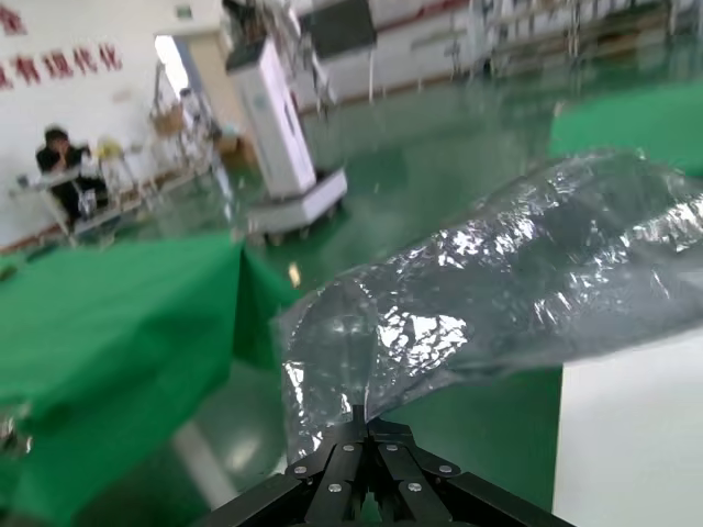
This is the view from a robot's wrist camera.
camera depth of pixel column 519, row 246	0.20 metres.
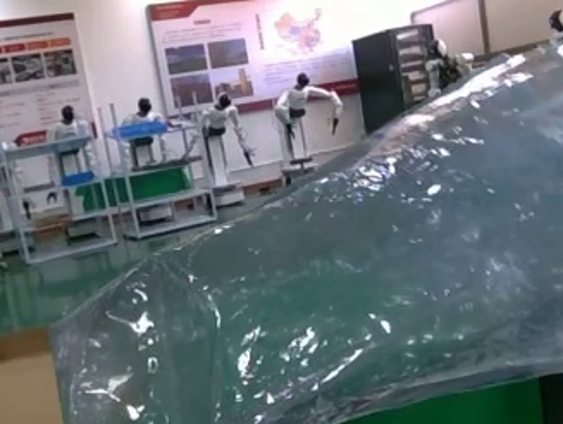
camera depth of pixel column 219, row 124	7.97 metres.
